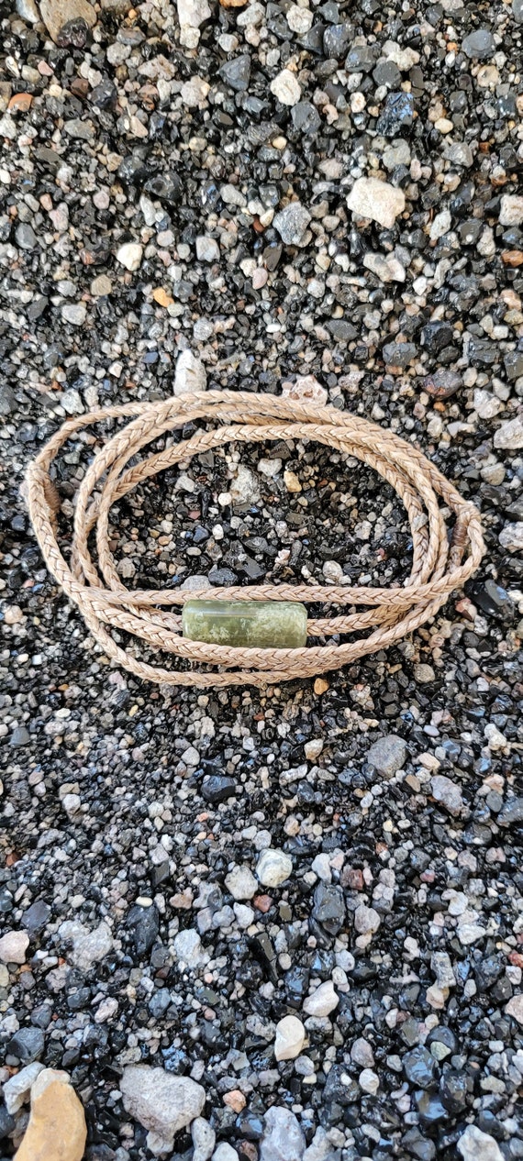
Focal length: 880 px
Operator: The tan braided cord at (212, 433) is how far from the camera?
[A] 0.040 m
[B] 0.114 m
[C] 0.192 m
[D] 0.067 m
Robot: [C]
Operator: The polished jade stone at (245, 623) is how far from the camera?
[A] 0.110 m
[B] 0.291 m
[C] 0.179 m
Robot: [C]
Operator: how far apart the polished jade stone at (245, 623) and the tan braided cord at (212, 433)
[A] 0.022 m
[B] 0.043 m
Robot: [B]
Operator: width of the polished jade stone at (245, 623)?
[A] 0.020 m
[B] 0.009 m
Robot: [B]
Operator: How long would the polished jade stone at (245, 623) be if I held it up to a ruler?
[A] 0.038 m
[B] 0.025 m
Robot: [B]
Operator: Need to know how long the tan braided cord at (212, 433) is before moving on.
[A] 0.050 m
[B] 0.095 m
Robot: [B]
